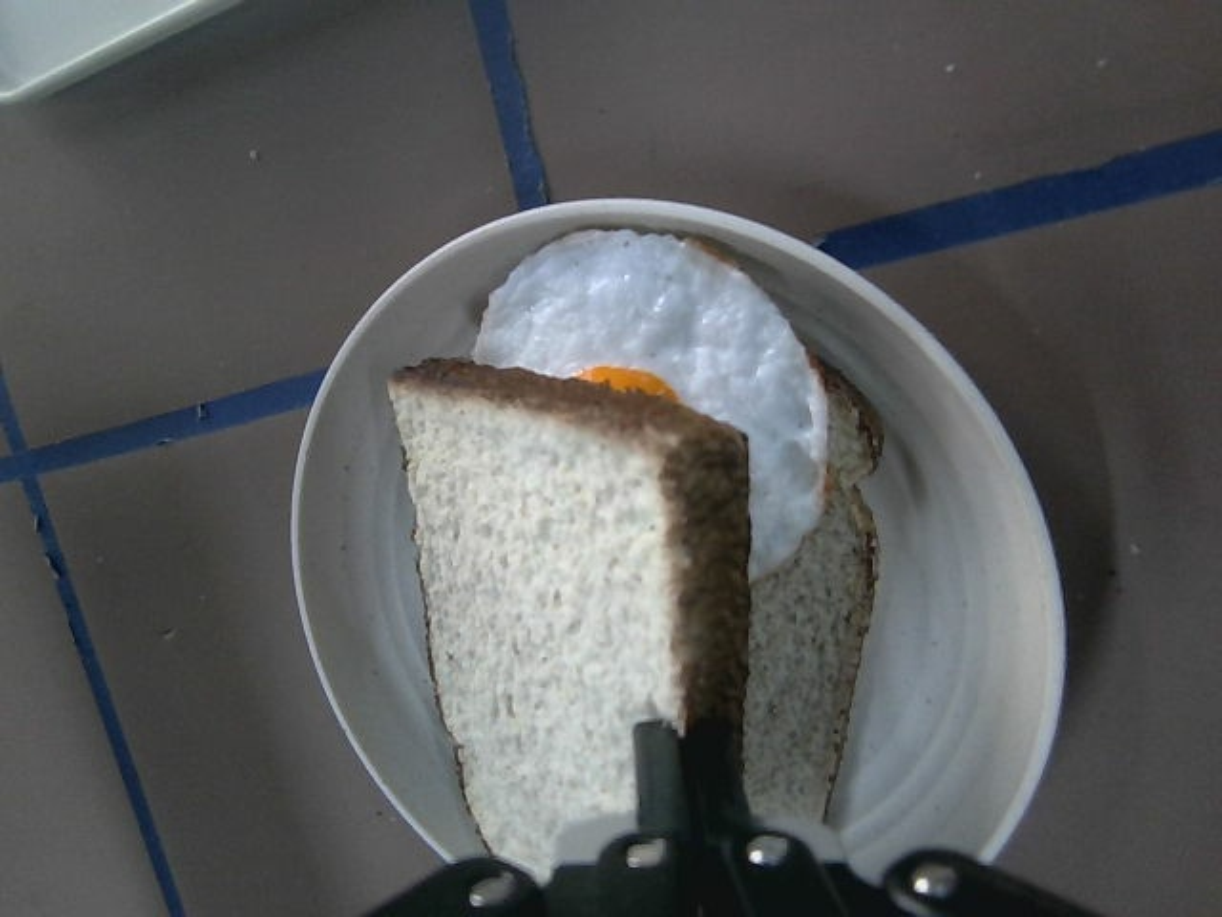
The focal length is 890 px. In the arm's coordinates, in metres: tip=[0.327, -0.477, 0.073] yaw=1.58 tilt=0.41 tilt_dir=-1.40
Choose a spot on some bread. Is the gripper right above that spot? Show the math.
Bread: at (554, 631)
Going straight down, the gripper lands at: (748, 676)
Gap right in the picture ≈ -0.026 m
Gap up in the picture ≈ 0.024 m
Picture right, in the arm's axes = (cos(yaw), sin(yaw)) = (cos(1.58), sin(1.58)) = (-0.009, 1.000)
Picture up, in the arm's axes = (-sin(yaw), cos(yaw)) = (-1.000, -0.009)
Move = gap right × picture right + gap up × picture up = -0.026 × (-0.009, 1.000) + 0.024 × (-1.000, -0.009) = (-0.024, -0.026) m
Target = tip + move = (0.327, -0.477) + (-0.024, -0.026) = (0.303, -0.503) m
Length of the move = √((-0.024)² + (-0.026)²) = 0.035 m
Lined up (within 0.02 m)? 0.035 ≥ 0.02, so no
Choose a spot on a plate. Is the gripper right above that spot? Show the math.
Plate: at (955, 631)
Going straight down, the gripper lands at: (748, 676)
Gap right in the picture ≈ 0.042 m
Gap up in the picture ≈ 0.007 m
Picture right, in the arm's axes = (cos(yaw), sin(yaw)) = (cos(1.58), sin(1.58)) = (-0.009, 1.000)
Picture up, in the arm's axes = (-sin(yaw), cos(yaw)) = (-1.000, -0.009)
Move = gap right × picture right + gap up × picture up = 0.042 × (-0.009, 1.000) + 0.007 × (-1.000, -0.009) = (-0.007, 0.042) m
Target = tip + move = (0.327, -0.477) + (-0.007, 0.042) = (0.320, -0.435) m
Length of the move = √((-0.007)² + 0.042²) = 0.043 m
Lined up (within 0.02 m)? 0.043 ≥ 0.02, so no
